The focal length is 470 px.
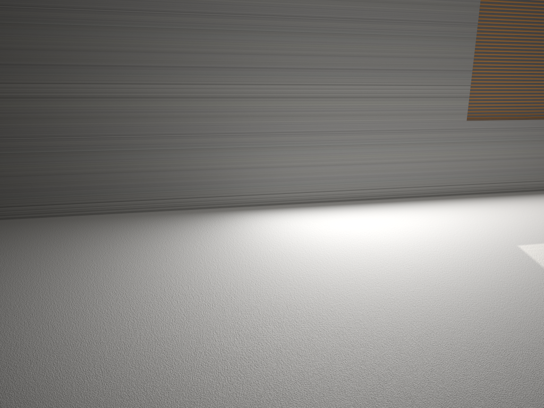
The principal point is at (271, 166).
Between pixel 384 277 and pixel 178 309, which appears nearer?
pixel 178 309

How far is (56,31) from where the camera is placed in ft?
10.3

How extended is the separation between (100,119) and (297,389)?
2.39 metres

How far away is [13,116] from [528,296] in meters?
3.35

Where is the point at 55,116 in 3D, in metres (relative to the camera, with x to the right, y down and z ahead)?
(-1.51, -0.35, 3.27)

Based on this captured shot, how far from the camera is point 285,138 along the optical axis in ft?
12.1

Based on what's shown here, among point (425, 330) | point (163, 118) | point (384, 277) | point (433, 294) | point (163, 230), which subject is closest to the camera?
point (425, 330)

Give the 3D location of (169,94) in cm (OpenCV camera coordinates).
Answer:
(-74, -52, 341)

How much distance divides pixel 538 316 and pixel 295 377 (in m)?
1.26

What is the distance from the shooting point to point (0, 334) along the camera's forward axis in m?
2.01

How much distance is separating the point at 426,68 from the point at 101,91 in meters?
2.53

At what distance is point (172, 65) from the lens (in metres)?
3.37

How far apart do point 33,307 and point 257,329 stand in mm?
1075

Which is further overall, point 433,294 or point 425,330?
point 433,294

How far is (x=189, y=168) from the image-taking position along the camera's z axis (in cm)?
357

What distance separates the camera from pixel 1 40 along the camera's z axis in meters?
3.09

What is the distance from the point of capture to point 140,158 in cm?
347

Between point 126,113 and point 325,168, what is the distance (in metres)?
1.60

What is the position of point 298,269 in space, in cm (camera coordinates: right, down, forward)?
(15, 59, 267)

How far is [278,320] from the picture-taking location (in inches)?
84.9

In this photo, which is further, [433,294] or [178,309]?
[433,294]

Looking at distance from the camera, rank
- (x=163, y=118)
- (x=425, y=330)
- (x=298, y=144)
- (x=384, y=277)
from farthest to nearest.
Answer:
(x=298, y=144)
(x=163, y=118)
(x=384, y=277)
(x=425, y=330)

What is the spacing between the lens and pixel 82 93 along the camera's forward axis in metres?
3.28
